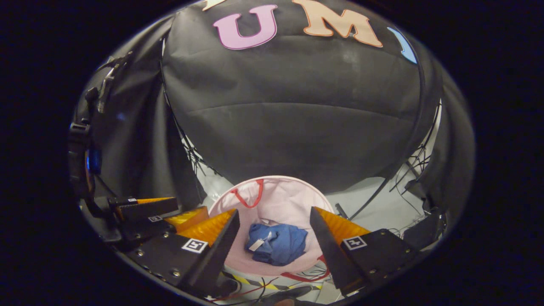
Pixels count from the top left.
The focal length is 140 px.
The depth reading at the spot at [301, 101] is 45.5cm.
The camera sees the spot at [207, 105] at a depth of 49.4cm.
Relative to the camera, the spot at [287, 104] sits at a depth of 47.0cm.
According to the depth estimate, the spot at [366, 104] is 40.3cm from the camera.
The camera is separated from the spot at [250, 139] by 58.1cm.
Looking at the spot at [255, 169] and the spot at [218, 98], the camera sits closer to the spot at [218, 98].
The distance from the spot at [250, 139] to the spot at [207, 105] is 26.3cm.
